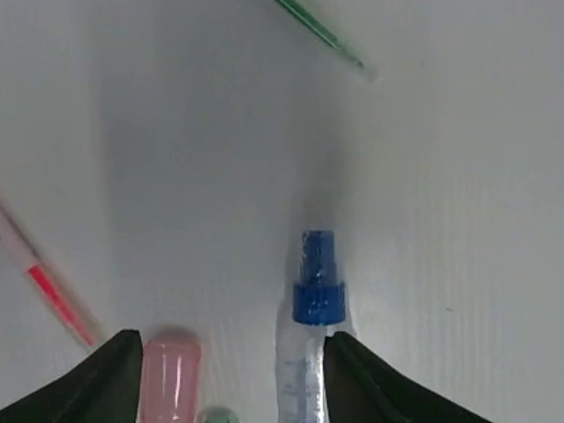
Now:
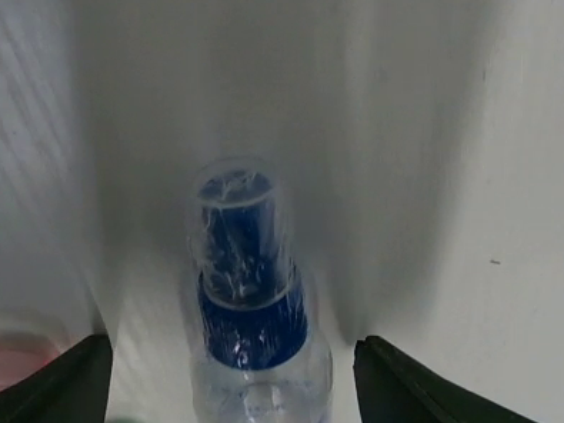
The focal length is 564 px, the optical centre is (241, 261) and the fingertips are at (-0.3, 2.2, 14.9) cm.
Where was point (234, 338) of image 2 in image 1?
[308, 303]
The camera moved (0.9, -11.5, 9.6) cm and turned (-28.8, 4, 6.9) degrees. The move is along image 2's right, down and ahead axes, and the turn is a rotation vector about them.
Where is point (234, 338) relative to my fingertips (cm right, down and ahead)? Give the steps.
Match in image 1: (308, 303)
Lens distortion: small
With the camera's turn undone = (308, 303) rotated by (28.8, -4, -6.9) degrees = (259, -2)
Parallax in y = -2 − 338 = -340 px
Pixels from centre = -2 − 261 = -263 px
Depth = (focal length × move down − pixels from centre × move ahead) / parallax = (564 × (-11.5) − (-263) × 9.6) / (-340) = (-6486 − (-2524.8)) / (-340) = -3961.2 / (-340) = 11.7 cm
Right of the camera = (x − centre x) × depth / focal length = (234 − 241) × 11.7 / 564 = -0.1 cm
Down from the camera = (y − centre y) × depth / focal length = (338 − 261) × 11.7 / 564 = 1.6 cm
Offset = (right, down, depth) − fingertips = (-0.1, 1.6, 11.7) − (-0.3, 2.2, 14.9) = (0.2, -0.6, -3.2) cm
If I closed now, would that point be between the fingertips? no
